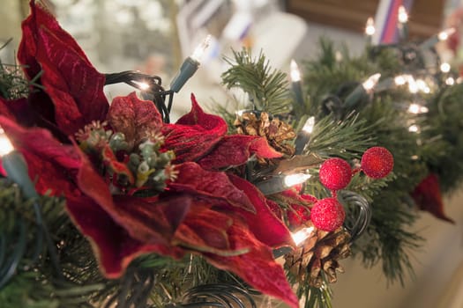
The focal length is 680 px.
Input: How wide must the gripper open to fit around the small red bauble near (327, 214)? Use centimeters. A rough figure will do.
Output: 2 centimeters
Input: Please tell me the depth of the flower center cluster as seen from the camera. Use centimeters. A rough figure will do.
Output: 34 centimeters
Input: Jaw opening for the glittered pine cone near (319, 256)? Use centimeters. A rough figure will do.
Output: 4 centimeters
